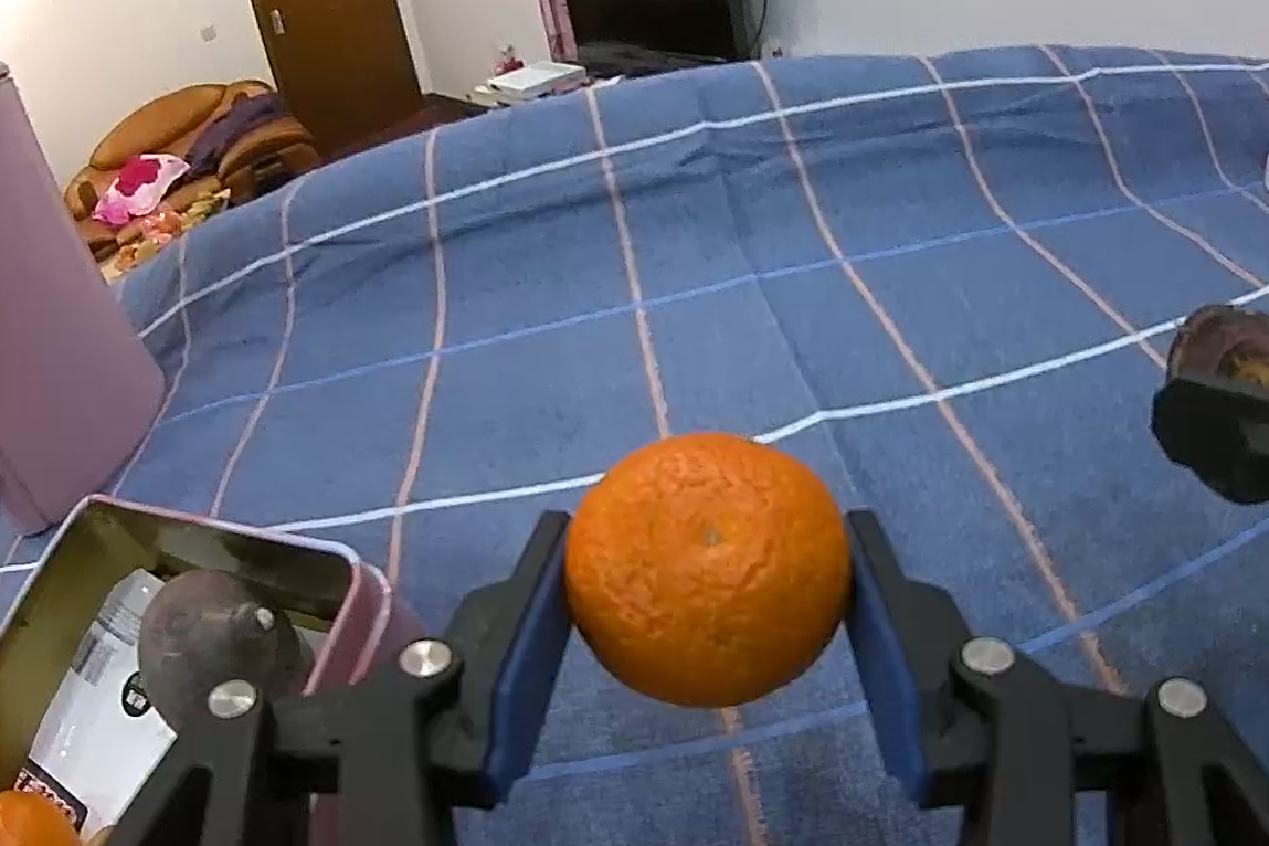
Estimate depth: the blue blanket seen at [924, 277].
approximately 26.7 centimeters
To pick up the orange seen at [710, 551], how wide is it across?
approximately 4.4 centimeters
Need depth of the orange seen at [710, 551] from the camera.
approximately 9.4 centimeters
